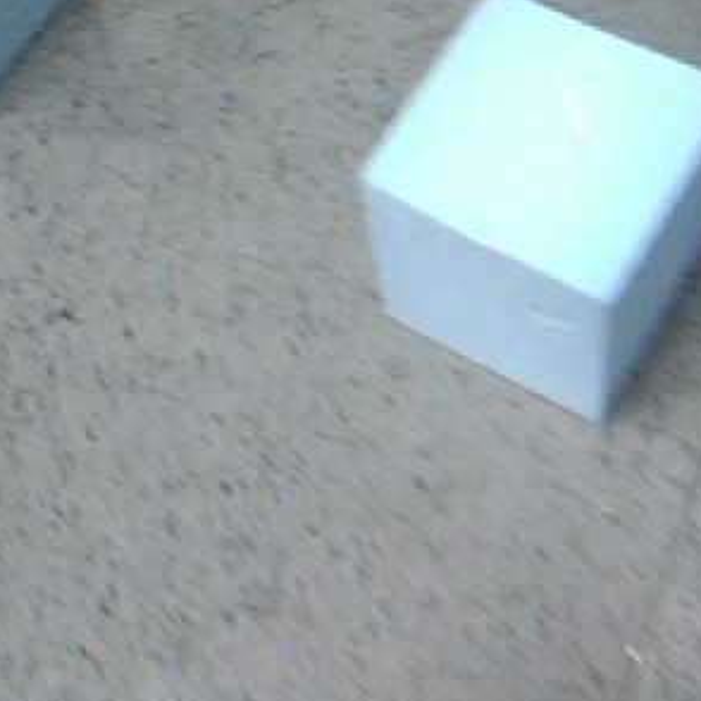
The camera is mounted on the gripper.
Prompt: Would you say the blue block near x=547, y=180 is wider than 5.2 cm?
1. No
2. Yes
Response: 2.

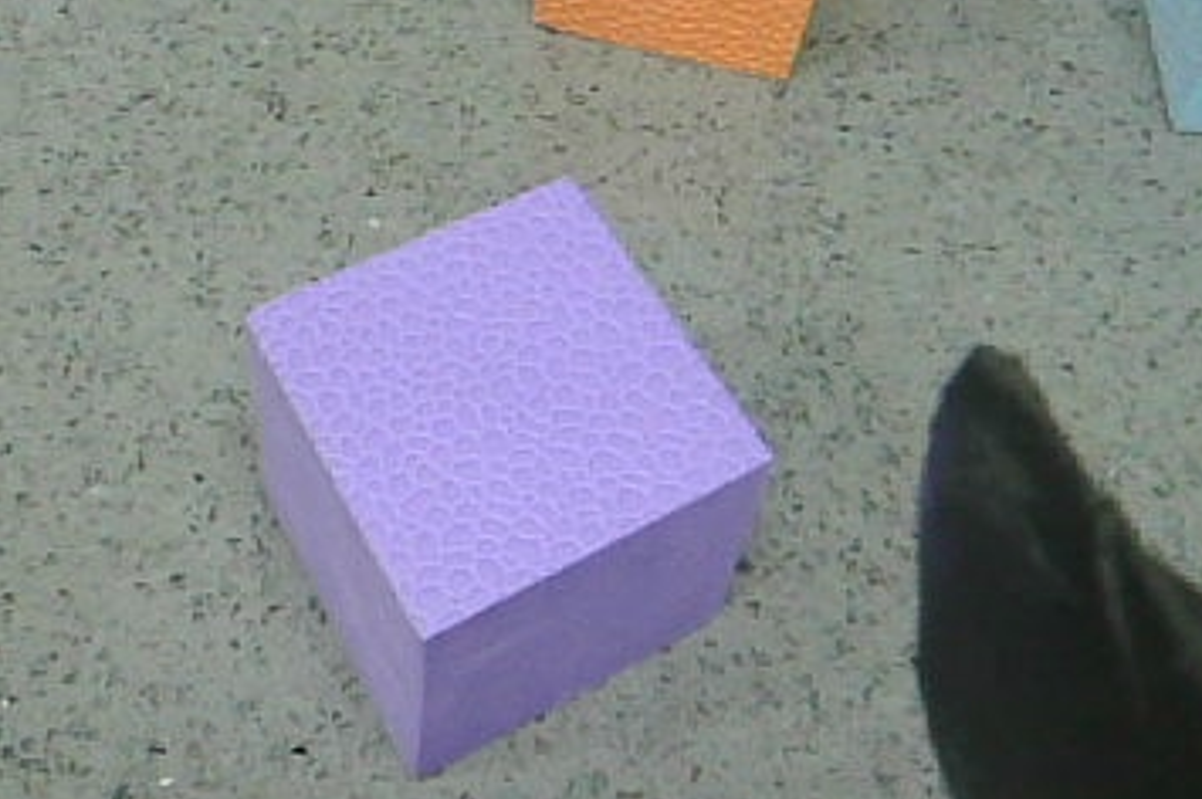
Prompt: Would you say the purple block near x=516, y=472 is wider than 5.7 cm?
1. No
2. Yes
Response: 2.

